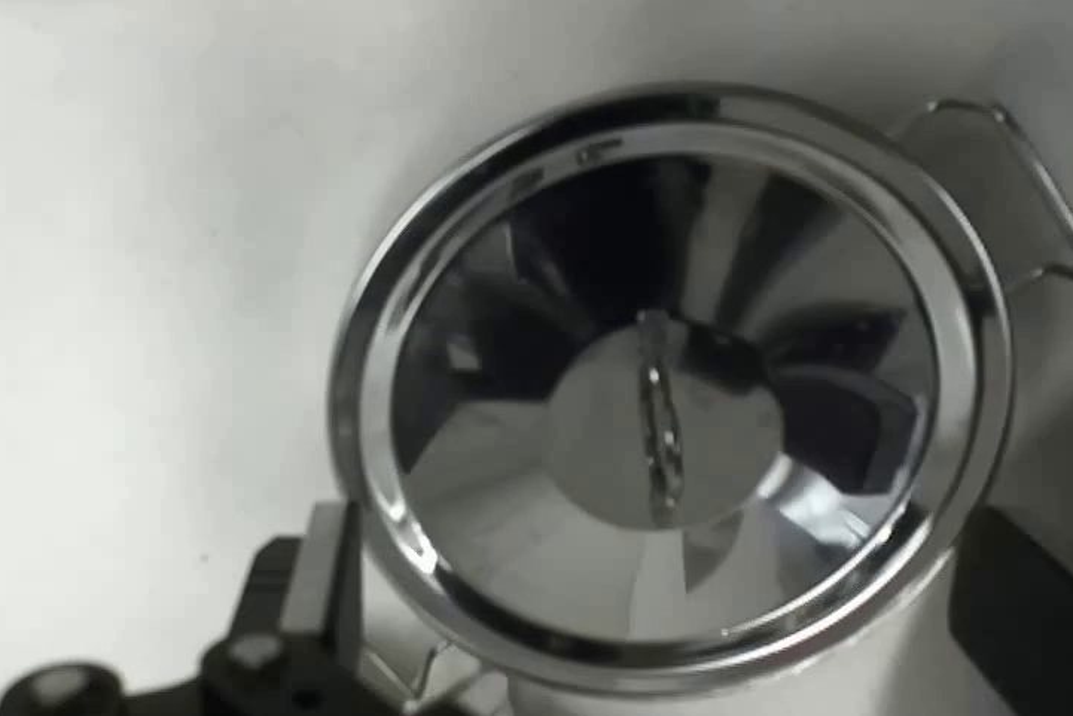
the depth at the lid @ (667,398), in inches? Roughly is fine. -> 7 inches.
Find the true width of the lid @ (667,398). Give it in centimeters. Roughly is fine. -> 10 centimeters.
